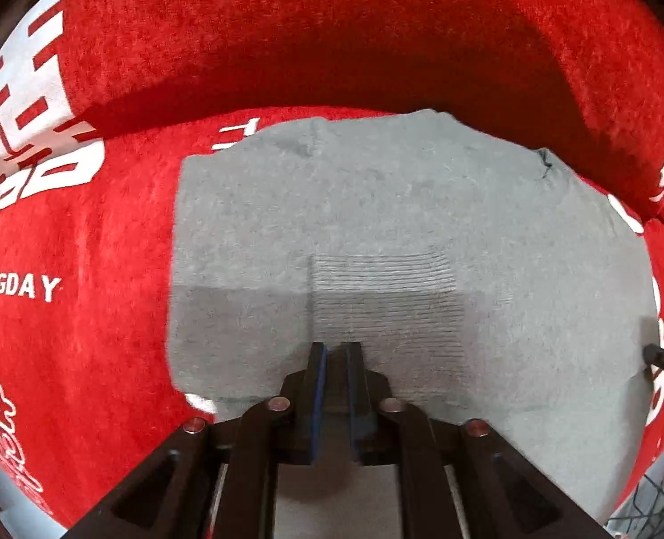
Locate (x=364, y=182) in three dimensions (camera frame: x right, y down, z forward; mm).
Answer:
(22, -59, 177)

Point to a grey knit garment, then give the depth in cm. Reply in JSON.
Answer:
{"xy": [401, 225], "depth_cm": 16.4}

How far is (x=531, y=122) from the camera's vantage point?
0.632ft

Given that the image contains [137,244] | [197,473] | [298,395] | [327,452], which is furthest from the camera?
[137,244]

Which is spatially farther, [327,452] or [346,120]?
[346,120]

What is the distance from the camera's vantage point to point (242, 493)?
41mm

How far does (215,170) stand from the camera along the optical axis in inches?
6.99

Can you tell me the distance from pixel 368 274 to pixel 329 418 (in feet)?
0.26

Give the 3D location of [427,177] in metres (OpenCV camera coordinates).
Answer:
(0.069, -0.068, 0.184)

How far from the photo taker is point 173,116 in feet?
0.70

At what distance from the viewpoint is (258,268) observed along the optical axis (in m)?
0.15

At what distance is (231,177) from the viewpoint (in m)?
0.17

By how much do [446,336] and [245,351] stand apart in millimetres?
103

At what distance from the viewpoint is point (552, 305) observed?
0.14m

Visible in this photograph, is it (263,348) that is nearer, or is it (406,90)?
(263,348)

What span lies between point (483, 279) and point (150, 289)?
21.8cm

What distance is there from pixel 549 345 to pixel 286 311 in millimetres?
162

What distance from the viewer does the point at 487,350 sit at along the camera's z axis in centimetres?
12.8

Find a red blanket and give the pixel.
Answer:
[91, 332]
